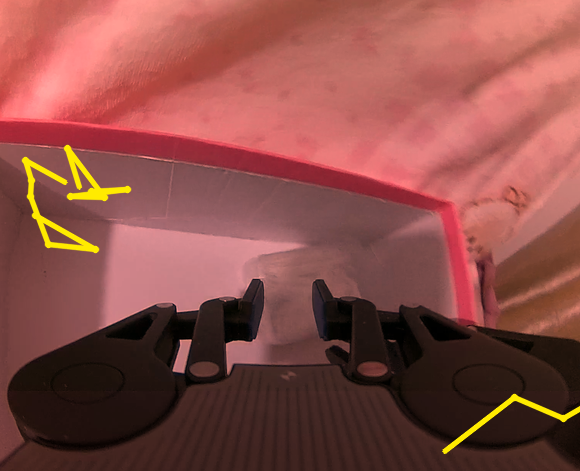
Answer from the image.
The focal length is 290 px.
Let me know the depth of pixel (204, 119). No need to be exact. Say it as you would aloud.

Sixteen centimetres.

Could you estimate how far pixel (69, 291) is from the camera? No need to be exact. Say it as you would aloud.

Fifteen centimetres.

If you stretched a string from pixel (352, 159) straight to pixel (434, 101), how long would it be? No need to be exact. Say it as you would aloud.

Seven centimetres.

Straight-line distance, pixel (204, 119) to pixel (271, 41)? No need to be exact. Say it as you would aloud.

Six centimetres.

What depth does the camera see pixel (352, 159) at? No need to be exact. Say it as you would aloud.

Eighteen centimetres.

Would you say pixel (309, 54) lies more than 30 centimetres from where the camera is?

No.

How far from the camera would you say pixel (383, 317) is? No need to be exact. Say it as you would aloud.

Nine centimetres.

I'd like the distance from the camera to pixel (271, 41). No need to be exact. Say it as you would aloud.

Thirteen centimetres.

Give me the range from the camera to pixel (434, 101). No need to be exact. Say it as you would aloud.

Fifteen centimetres.

